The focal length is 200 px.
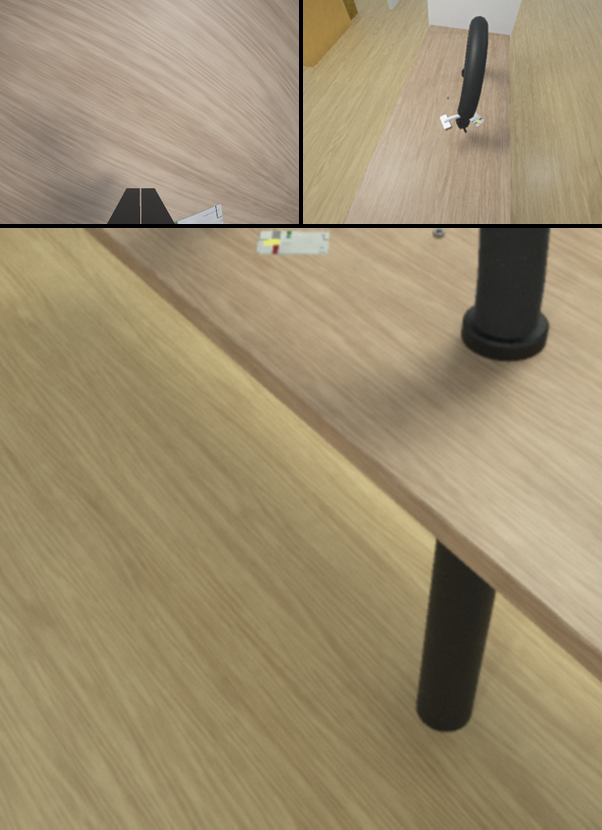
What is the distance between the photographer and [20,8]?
102 millimetres

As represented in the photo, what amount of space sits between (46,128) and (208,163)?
130mm

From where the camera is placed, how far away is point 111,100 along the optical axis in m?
0.129

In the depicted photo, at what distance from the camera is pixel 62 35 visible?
0.370 ft

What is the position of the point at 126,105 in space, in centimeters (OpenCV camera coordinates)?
(-1.5, -0.5, 13.1)

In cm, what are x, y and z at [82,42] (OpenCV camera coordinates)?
(-4.3, -4.6, 11.6)

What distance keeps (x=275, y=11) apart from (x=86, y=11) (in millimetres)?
149

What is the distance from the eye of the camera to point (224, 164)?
0.516 feet

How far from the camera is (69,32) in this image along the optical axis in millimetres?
113

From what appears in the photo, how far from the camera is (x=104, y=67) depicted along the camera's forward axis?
0.403 feet

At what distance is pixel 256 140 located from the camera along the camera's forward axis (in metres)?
0.156

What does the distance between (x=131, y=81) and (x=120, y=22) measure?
0.131ft

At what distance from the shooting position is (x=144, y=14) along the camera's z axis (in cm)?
11.7

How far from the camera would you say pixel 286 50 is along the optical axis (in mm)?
138

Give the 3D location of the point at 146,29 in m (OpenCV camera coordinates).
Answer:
(-0.002, -0.054, 0.120)
